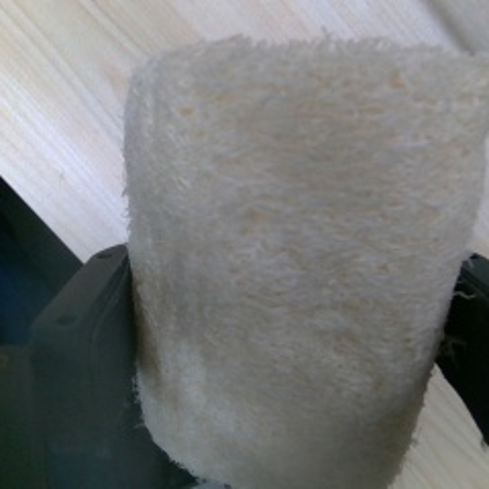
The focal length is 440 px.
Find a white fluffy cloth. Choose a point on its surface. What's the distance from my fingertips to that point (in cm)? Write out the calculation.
Where the fingertips would meet: pixel (276, 269), depth ≈ 11.2 cm
White fluffy cloth: pixel (306, 157), depth ≈ 5.8 cm
Forward = object depth − fingertip depth = 5.8 − 11.2 = -5.4 cm
Right of the fingertips ≈ 0.0 cm
Down from the fingertips ≈ -1.8 cm
Straight-line distance = √(forward² + right² + down²) = √((-5.4)² + 0.0² + (-1.8)²) = 5.7 cm
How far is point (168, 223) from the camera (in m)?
0.07
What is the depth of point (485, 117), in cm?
5.8
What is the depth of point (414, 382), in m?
0.07
